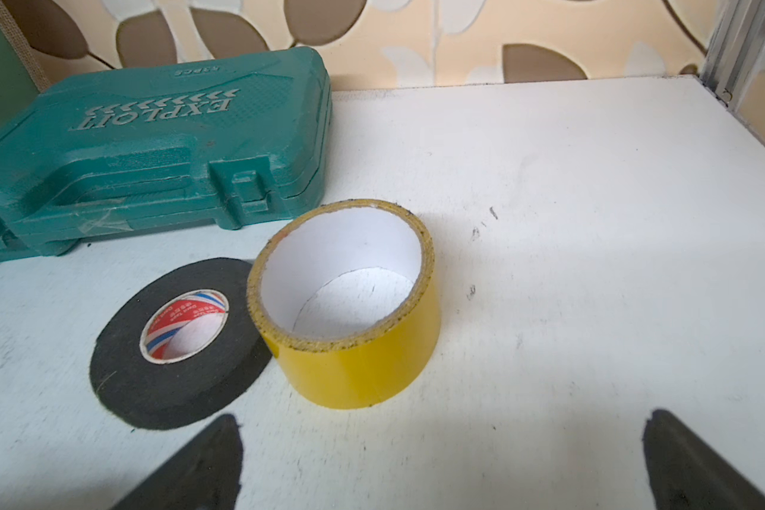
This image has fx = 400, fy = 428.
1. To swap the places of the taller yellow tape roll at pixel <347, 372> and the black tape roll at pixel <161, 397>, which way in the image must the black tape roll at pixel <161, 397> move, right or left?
right
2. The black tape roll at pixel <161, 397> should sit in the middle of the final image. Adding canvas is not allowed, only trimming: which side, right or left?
right
